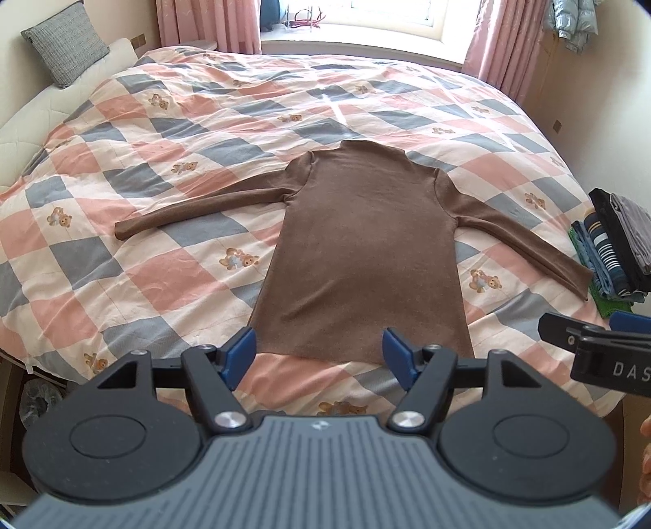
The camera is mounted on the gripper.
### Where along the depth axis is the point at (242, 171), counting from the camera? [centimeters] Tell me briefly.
Somewhere near 71.3 centimetres.

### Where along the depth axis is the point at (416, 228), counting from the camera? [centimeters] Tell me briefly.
Somewhere near 60.8 centimetres.

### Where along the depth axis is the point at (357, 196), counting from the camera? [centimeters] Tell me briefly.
Somewhere near 66.1 centimetres.

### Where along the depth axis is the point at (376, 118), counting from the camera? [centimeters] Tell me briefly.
Somewhere near 89.7 centimetres.

